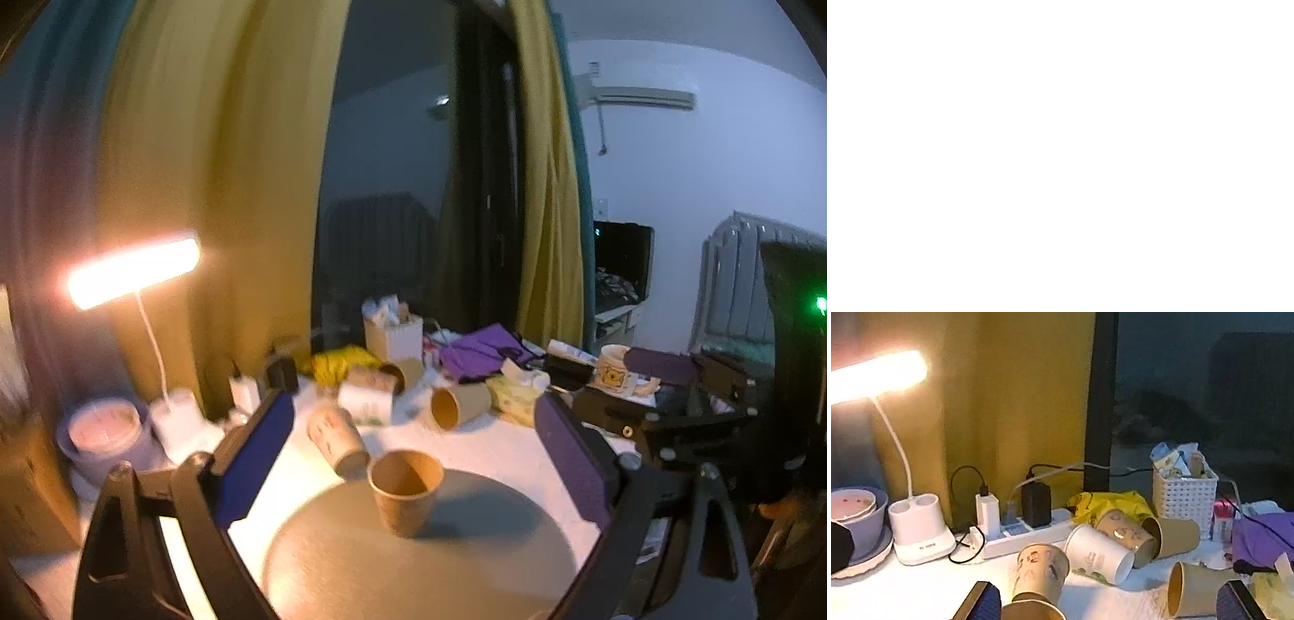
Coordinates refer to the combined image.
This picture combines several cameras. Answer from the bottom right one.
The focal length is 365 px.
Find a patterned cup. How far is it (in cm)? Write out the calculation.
Location: (1041, 571)
Opposite edges: (1014, 569), (1066, 577)
Size in the image = sqrt((1066 - 1014)**2 + (577 - 569)**2) = 53 px
Real size ~ 6.6 cm
Distance from the camera = focal length * real size / size in the image = 365 * 6.6 / 53 = 45.5 cm
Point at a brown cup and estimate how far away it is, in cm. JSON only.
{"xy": [1193, 589], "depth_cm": 40.4}
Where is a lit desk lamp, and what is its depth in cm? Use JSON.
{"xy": [867, 379], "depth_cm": 34.6}
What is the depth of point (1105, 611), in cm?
44.7
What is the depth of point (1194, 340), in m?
0.758
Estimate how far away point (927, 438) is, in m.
0.521
